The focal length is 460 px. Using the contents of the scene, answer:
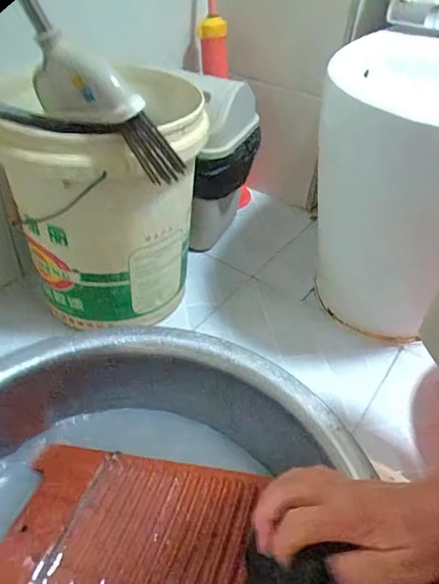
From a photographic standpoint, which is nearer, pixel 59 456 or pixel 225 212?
pixel 59 456

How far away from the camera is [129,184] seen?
0.59m

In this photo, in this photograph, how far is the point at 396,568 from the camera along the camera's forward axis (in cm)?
29.3

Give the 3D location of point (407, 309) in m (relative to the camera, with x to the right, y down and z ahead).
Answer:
(0.394, 0.036, 0.982)

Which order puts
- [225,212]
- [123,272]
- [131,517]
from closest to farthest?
1. [131,517]
2. [123,272]
3. [225,212]

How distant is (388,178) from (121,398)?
56.8 centimetres

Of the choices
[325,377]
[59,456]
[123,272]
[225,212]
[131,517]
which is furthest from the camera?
[225,212]

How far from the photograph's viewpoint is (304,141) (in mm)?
1105

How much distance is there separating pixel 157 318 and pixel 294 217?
0.54m

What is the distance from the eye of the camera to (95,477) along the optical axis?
0.51m

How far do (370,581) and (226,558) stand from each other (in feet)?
0.46

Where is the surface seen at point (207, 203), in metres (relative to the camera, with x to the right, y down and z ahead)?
(-0.024, -0.174, 0.903)

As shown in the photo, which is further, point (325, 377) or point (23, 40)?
point (325, 377)

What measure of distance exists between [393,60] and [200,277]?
51.4cm

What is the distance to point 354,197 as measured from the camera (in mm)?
811

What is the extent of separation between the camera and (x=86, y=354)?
575mm

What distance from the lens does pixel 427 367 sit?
2.570 ft

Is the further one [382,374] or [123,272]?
[382,374]

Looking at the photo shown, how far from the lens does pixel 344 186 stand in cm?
78.6

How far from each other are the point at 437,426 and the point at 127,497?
41.2 centimetres

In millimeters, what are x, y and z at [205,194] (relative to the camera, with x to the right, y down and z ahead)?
(-27, -185, 882)

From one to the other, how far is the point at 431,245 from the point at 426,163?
18.0 centimetres

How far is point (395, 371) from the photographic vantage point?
78.5 cm
